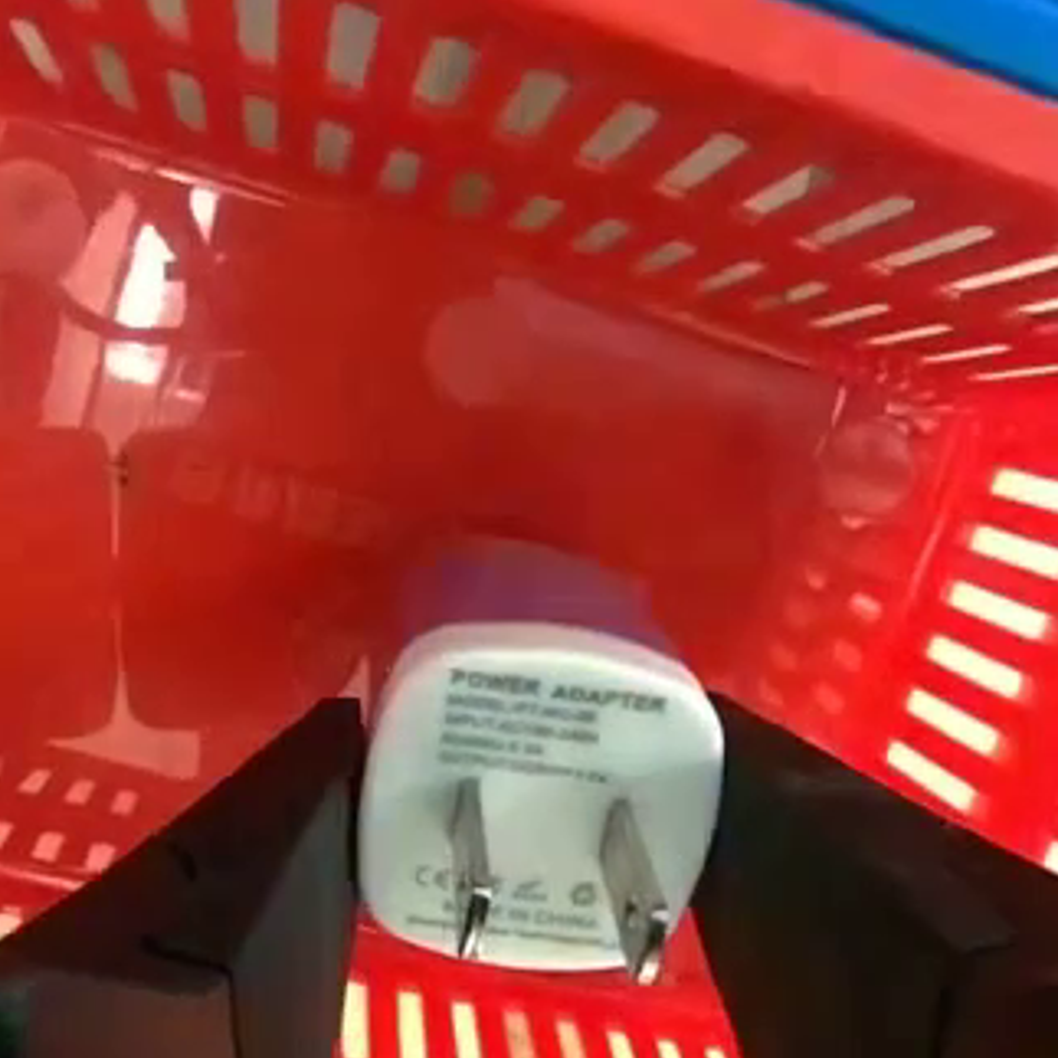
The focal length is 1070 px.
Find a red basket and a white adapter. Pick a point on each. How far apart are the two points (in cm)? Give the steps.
Red basket: pixel (663, 286), depth ≈ 11.7 cm
White adapter: pixel (548, 745), depth ≈ 9.1 cm
Difference in the image plane ≈ 4.8 cm
Depth difference = 11.7 − 9.1 = 2.6 cm
Straight-line distance = √(difference in the image plane² + depth difference²) = √(4.8² + 2.6²) = 5.5 cm
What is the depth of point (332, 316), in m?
0.12
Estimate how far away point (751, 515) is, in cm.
13.3
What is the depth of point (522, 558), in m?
0.12
